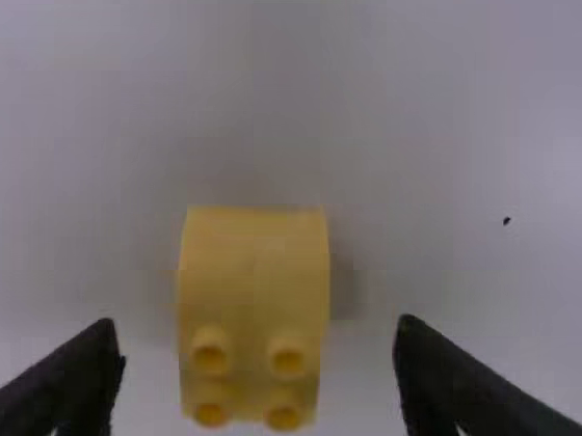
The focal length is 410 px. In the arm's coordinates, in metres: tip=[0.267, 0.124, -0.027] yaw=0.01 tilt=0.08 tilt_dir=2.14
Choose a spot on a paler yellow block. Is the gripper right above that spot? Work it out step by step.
Paler yellow block: pixel (255, 265)
Going straight down, the gripper lands at: (257, 340)
Gap right in the picture ~ -0.001 m
Gap up in the picture ~ 0.022 m
Picture right, in the arm's axes = (cos(yaw), sin(yaw)) = (cos(0.01), sin(0.01)) = (1.000, 0.010)
Picture up, in the arm's axes = (-sin(yaw), cos(yaw)) = (-0.010, 1.000)
Move = gap right * picture right + gap up * picture up = -0.001 * (1.000, 0.010) + 0.022 * (-0.010, 1.000) = (-0.001, 0.022) m
Target = tip + move = (0.267, 0.124) + (-0.001, 0.022) = (0.266, 0.146) m
Length of the move = sqrt((-0.001)**2 + 0.022**2) = 0.022 m
Lined up (within 0.02 m)? 0.022 >= 0.02, so no
